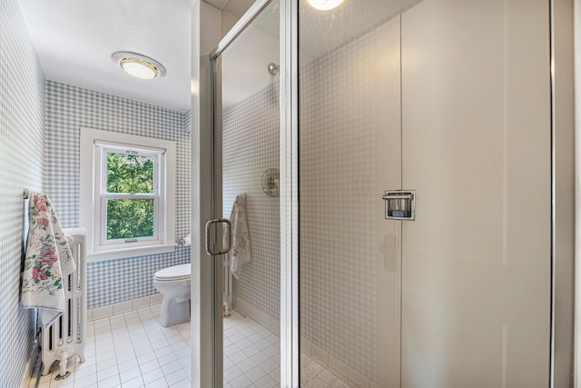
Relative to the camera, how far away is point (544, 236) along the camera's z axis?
0.79 meters

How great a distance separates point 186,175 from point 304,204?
8.04 ft

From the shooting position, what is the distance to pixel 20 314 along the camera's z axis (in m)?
1.54

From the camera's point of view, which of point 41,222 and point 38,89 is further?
point 38,89

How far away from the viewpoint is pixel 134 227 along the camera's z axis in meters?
2.81

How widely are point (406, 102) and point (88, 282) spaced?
318cm

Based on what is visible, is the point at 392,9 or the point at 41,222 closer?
the point at 392,9

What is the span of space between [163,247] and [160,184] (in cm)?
74

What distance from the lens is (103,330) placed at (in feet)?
7.58

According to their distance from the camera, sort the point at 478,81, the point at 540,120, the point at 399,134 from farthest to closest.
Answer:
1. the point at 399,134
2. the point at 478,81
3. the point at 540,120

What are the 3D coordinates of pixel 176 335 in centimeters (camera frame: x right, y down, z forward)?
(-101, 126, 222)

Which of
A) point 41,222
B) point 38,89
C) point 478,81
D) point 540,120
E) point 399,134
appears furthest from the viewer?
point 38,89

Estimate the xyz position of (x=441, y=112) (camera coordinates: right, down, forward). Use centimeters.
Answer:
(71, -38, 117)

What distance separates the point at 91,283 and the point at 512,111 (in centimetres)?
346

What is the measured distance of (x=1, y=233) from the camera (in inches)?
46.3

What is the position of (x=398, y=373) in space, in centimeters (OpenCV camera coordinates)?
(56, 94, 131)

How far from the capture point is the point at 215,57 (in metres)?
1.39

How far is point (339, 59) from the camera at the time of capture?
52.0 inches

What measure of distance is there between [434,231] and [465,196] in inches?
8.4

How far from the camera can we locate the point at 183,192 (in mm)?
3049

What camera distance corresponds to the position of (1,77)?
1.18 m

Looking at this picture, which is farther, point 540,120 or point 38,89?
point 38,89

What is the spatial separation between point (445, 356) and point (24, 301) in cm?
236
